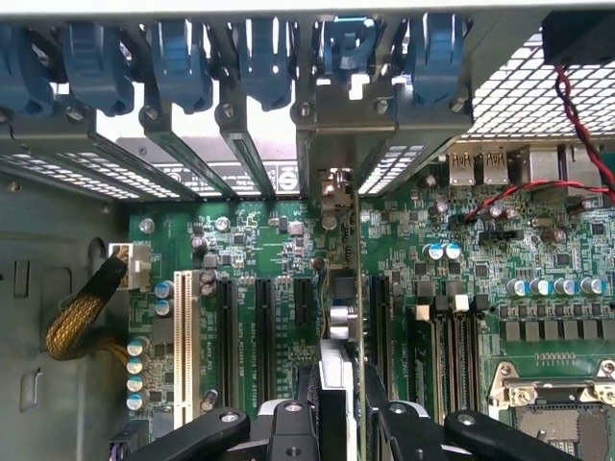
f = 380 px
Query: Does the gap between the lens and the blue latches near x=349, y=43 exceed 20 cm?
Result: No
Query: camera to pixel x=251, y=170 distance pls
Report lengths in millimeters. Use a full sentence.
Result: Pixel x=251, y=170 sits 148 mm from the camera.
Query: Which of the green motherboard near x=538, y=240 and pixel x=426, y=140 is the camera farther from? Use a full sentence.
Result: In terms of distance to the camera, between the green motherboard near x=538, y=240 and pixel x=426, y=140 the larger belongs to the green motherboard near x=538, y=240.
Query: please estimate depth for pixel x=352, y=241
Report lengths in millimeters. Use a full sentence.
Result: Pixel x=352, y=241 sits 208 mm from the camera.
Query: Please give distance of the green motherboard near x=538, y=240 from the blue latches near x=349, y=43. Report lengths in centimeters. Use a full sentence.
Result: The distance separating the green motherboard near x=538, y=240 and the blue latches near x=349, y=43 is roughly 17.5 cm.
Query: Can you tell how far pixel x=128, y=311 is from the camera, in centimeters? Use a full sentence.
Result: Along the camera's viewing axis, pixel x=128, y=311 is 20.6 cm out.
